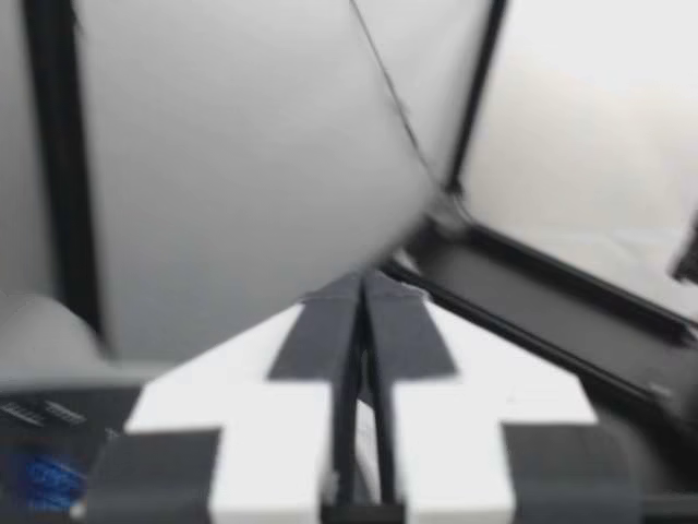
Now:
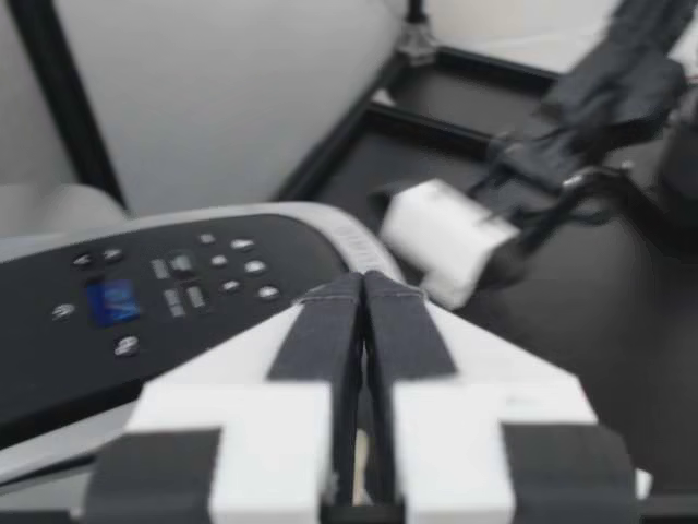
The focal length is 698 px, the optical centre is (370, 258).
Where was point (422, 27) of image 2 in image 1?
[457, 199]
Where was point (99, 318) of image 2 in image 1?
out of view
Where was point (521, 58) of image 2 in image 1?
[554, 252]
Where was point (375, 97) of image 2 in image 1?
[396, 255]
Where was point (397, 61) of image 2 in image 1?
[425, 228]
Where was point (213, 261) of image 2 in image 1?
hidden
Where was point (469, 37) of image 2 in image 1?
[503, 220]
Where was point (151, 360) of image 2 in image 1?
out of view
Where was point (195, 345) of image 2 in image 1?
out of view
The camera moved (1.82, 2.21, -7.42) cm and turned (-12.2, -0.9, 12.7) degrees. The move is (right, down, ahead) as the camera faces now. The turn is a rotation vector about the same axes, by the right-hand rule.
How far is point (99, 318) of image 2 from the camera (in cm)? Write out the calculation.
Same point in image 1: out of view, so can't triangulate
Estimated depth ≈ 26.3 cm
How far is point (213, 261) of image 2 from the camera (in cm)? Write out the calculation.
Same point in image 1: hidden, so can't triangulate
Estimated depth ≈ 29.2 cm
